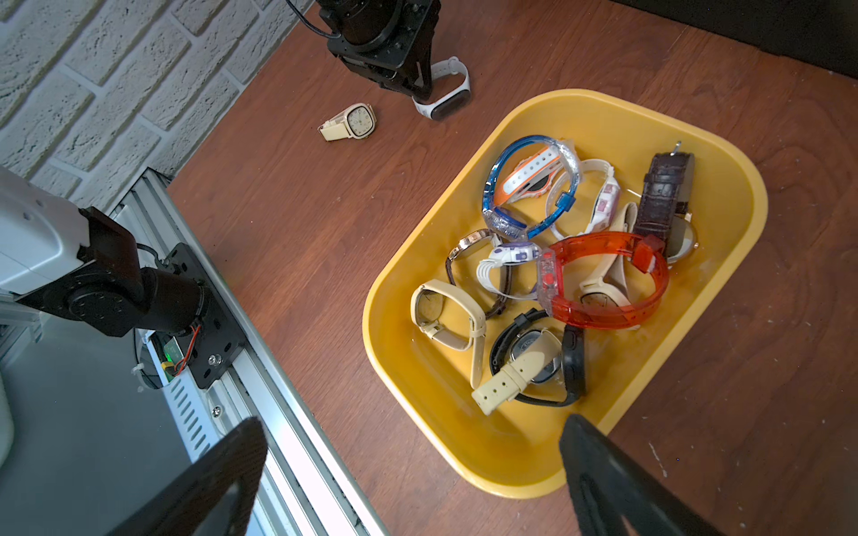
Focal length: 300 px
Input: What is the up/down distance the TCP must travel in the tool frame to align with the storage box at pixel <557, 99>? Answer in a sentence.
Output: That's 91mm up, gripper frame.
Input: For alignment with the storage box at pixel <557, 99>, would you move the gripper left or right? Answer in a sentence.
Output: I'd say right.
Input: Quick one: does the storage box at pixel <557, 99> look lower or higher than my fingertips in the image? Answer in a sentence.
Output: In the image, the storage box at pixel <557, 99> appears higher than the fingertips.
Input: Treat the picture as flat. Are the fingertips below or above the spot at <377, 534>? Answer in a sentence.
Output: In the picture, the fingertips are above the spot at <377, 534>.
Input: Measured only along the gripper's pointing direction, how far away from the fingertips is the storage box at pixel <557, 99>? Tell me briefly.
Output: About 188mm, forward only.
